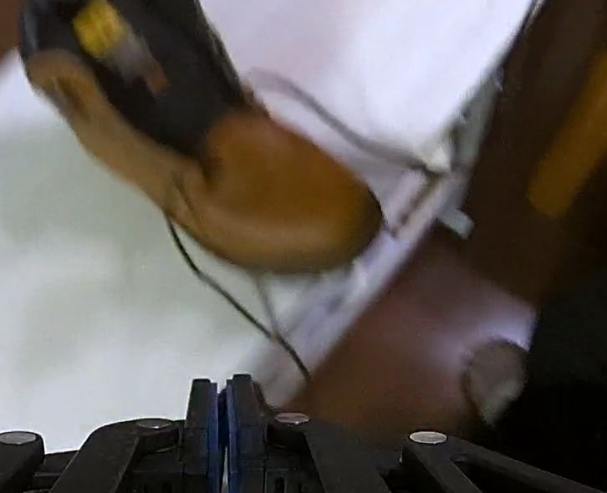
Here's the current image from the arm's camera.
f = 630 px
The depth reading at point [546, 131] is one thousand two hundred twenty-three millimetres.
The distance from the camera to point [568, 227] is one thousand one hundred forty-six millimetres.
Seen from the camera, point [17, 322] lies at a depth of four hundred twenty-nine millimetres.
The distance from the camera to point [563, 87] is one thousand two hundred fifty-seven millimetres.
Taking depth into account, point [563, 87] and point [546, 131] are one hundred twenty-nine millimetres apart.
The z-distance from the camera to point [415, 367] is one thousand eighty-three millimetres.
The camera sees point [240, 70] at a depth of five hundred four millimetres.
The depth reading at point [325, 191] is four hundred five millimetres.
